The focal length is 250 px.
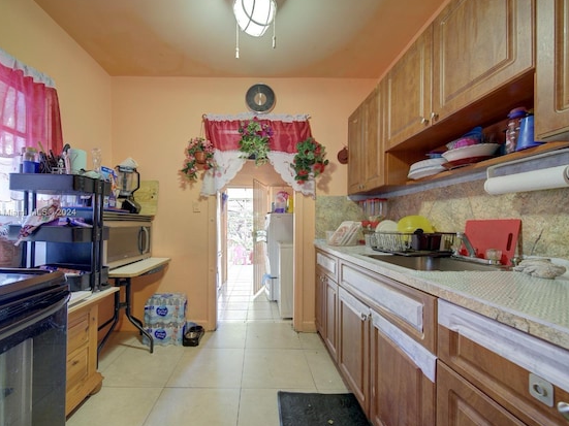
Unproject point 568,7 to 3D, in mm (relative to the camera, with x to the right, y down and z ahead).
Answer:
(824, -599, 750)

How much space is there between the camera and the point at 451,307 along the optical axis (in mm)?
774

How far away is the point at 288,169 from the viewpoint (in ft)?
7.88

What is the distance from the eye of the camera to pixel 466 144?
1278mm

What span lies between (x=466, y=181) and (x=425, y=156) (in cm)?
37

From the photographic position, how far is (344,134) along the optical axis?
2.49m

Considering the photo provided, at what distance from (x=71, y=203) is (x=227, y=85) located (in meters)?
1.69

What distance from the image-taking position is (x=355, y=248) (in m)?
1.95

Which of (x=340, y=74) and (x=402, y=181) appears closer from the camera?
(x=402, y=181)

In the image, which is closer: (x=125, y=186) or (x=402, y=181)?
(x=402, y=181)

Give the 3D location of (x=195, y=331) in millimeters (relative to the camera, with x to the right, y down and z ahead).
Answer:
(-807, 1072, 2194)

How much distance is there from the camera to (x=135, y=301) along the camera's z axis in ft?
7.70

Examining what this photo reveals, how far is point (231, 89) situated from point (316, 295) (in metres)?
2.20

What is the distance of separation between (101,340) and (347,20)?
309cm

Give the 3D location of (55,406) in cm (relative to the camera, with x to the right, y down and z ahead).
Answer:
(-74, 62, 76)

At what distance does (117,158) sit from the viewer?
7.74ft

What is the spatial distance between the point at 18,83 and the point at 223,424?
228cm

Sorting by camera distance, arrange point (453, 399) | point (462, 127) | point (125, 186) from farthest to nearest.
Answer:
point (125, 186)
point (462, 127)
point (453, 399)

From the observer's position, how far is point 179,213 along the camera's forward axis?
2.40 metres

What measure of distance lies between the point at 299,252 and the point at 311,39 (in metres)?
1.82

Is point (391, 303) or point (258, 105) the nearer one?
point (391, 303)

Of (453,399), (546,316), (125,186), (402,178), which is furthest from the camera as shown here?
(125,186)

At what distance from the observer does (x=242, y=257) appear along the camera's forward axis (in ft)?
20.0
